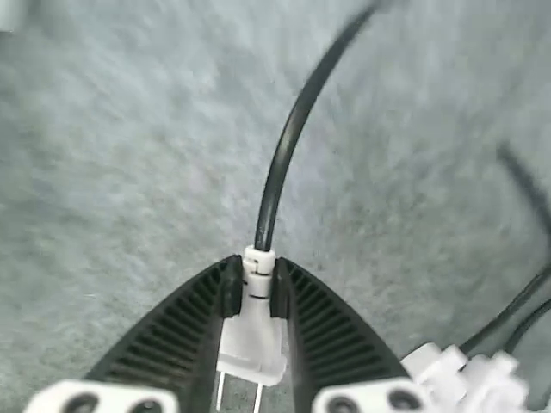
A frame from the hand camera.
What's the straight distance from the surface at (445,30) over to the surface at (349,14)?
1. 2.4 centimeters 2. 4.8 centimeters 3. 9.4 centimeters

2. 4.8 centimeters

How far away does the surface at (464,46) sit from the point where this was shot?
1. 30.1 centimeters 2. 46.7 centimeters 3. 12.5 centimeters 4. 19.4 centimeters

4. 19.4 centimeters

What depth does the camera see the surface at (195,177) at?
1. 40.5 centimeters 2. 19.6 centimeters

2. 19.6 centimeters

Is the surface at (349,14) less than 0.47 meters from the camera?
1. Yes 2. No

1. Yes

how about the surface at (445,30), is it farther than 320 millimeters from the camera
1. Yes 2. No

2. No

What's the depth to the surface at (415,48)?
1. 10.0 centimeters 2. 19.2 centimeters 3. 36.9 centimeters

2. 19.2 centimeters

